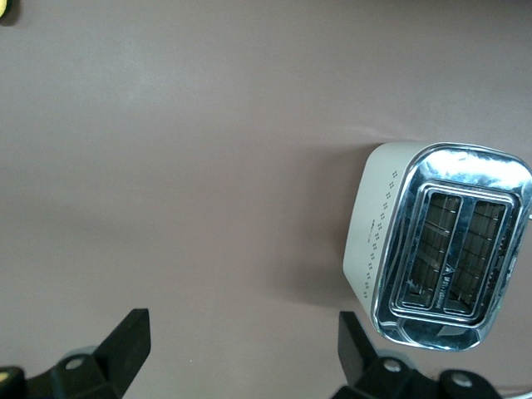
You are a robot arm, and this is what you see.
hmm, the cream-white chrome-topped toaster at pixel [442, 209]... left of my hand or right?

For the cream-white chrome-topped toaster at pixel [442, 209], it's right.

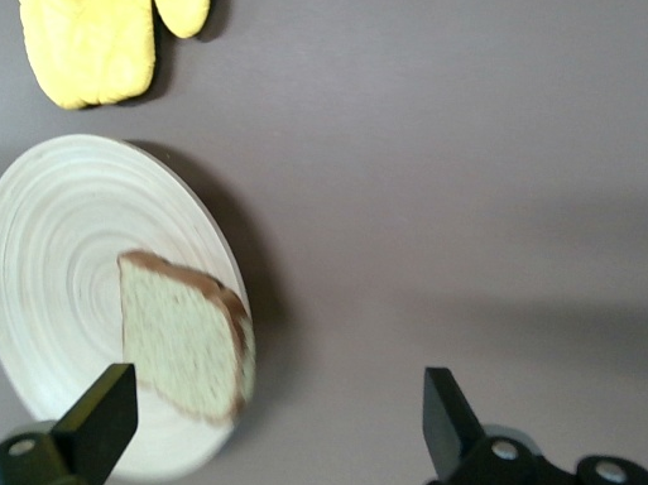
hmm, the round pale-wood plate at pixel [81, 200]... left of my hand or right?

For the round pale-wood plate at pixel [81, 200], it's left.

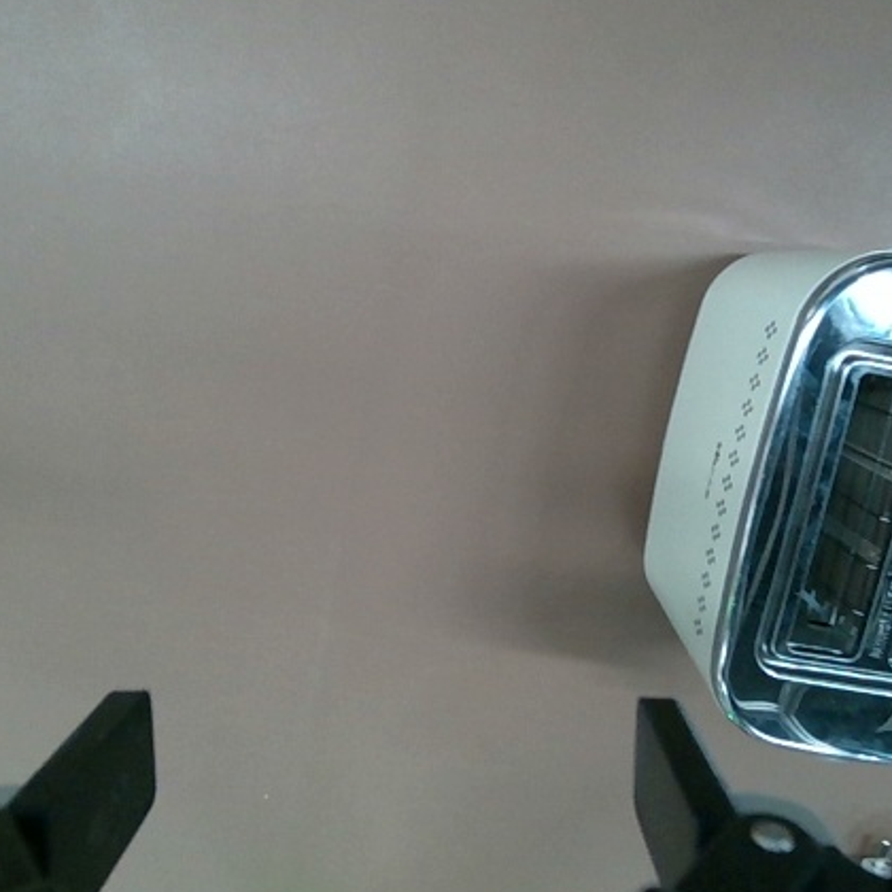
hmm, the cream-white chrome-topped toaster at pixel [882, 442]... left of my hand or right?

For the cream-white chrome-topped toaster at pixel [882, 442], it's right.

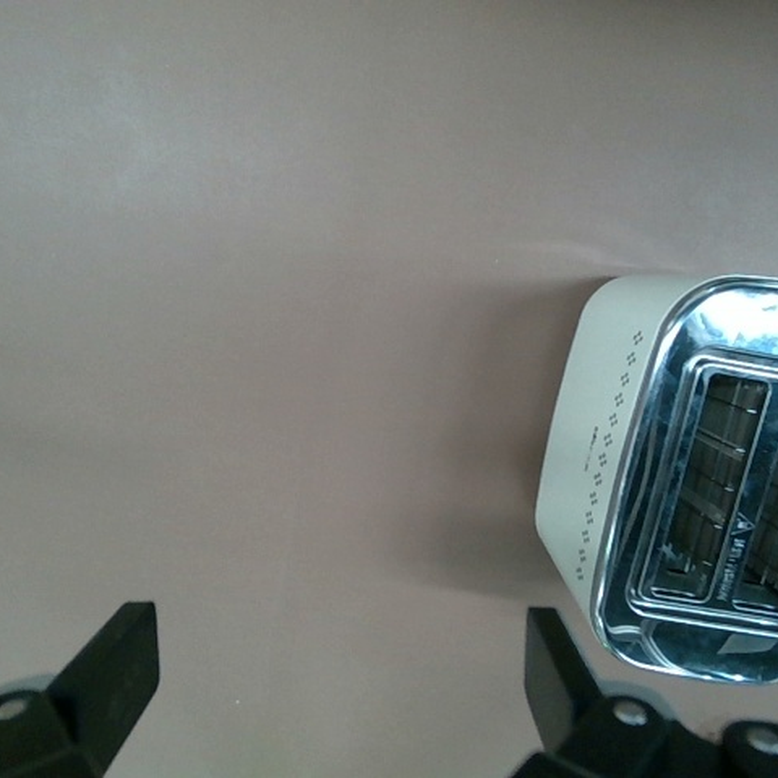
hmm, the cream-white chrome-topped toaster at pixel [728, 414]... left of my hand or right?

For the cream-white chrome-topped toaster at pixel [728, 414], it's right.

